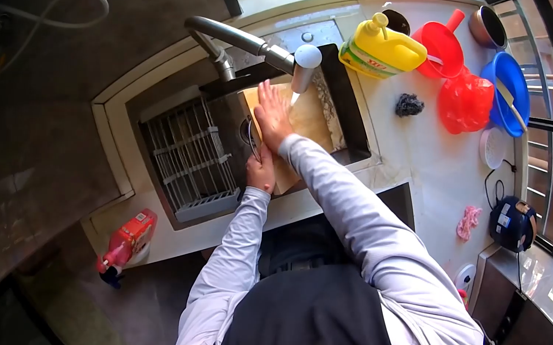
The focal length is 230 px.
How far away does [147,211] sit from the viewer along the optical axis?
650mm

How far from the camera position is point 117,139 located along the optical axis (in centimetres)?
61.1

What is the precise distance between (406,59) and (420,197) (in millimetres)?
469

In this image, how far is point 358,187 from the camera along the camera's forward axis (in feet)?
1.26

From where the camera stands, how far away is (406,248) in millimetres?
284

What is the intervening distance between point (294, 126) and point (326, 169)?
0.714 ft

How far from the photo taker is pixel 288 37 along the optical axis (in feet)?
1.81

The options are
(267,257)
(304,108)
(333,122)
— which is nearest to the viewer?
(267,257)

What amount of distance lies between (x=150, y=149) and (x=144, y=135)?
50mm

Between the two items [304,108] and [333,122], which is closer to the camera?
[304,108]

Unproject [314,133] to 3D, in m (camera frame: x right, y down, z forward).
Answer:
(0.108, -0.114, 0.645)

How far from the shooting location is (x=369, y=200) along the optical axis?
36.4 cm

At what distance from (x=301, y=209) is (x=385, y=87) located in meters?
0.45

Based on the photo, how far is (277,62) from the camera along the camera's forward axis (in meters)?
0.26

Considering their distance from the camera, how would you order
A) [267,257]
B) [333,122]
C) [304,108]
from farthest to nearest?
[333,122] → [304,108] → [267,257]

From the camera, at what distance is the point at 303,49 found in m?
0.20

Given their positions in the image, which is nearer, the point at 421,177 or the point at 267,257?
the point at 267,257

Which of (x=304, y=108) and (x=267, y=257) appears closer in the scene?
(x=267, y=257)

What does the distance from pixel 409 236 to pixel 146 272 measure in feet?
3.63

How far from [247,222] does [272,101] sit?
27.0 centimetres

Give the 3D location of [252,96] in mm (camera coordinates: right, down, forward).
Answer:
(-53, -167, 475)

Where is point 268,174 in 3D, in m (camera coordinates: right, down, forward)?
(-0.017, 0.005, 0.465)

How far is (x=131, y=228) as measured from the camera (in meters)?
0.53
